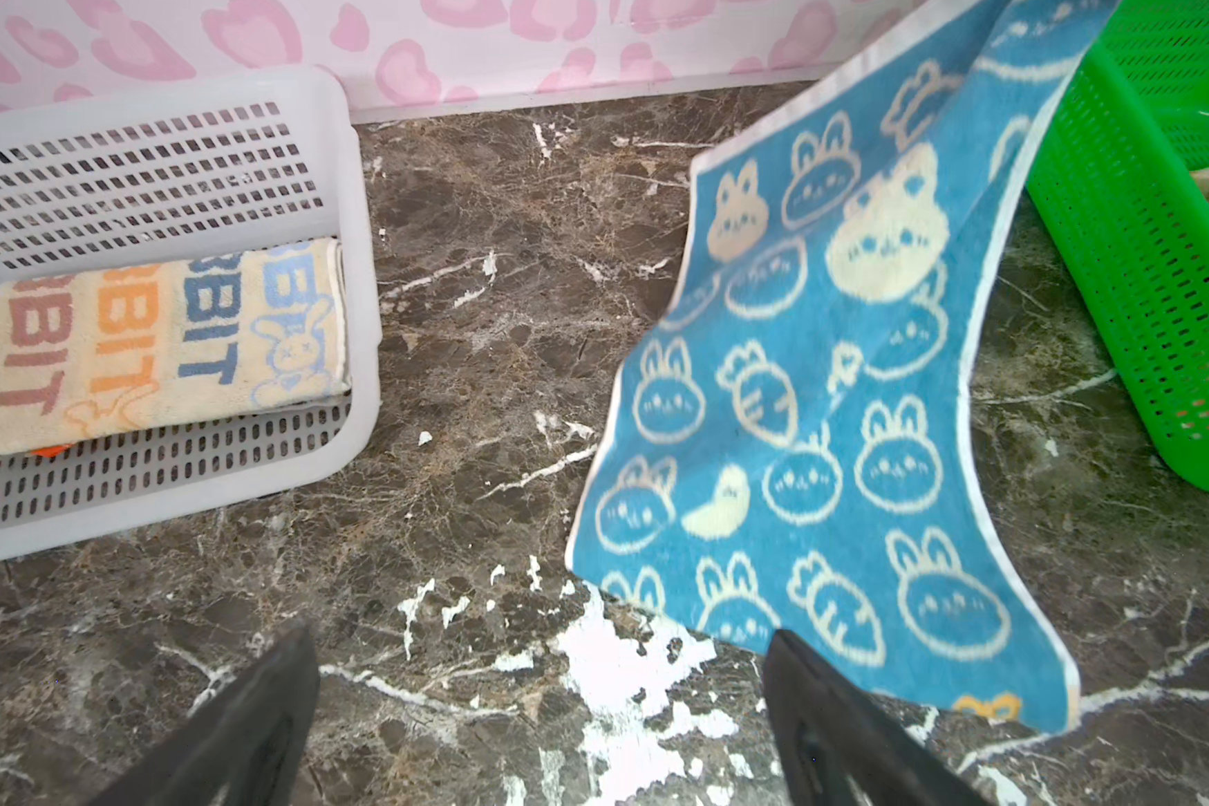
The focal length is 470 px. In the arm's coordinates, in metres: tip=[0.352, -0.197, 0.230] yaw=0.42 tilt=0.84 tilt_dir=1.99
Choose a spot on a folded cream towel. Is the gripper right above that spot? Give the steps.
Folded cream towel: at (164, 351)
Where the gripper would land: (531, 610)
Offset right in the image ~ -0.261 m
Offset up in the image ~ 0.161 m
Image right, in the arm's axes = (cos(yaw), sin(yaw)) = (cos(0.42), sin(0.42)) = (0.913, 0.408)
Image up, in the arm's axes = (-sin(yaw), cos(yaw)) = (-0.408, 0.913)
Move = offset right * image right + offset up * image up = -0.261 * (0.913, 0.408) + 0.161 * (-0.408, 0.913) = (-0.304, 0.041) m
Target = tip + move = (0.352, -0.197) + (-0.304, 0.041) = (0.048, -0.156) m
Distance to move = sqrt((-0.304)**2 + 0.041**2) = 0.307 m
Lined up (within 0.02 m)? 0.307 >= 0.02, so no
